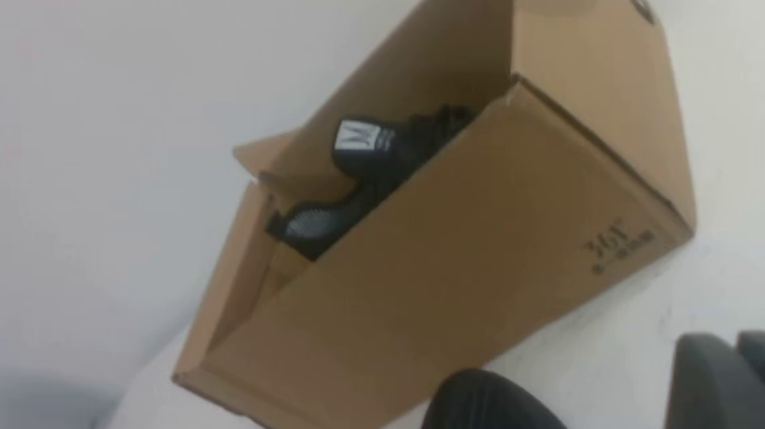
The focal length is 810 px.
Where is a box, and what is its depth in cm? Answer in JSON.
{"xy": [468, 258], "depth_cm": 41.4}
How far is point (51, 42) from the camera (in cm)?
81.5
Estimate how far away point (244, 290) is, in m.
0.596
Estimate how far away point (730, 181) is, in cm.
39.7
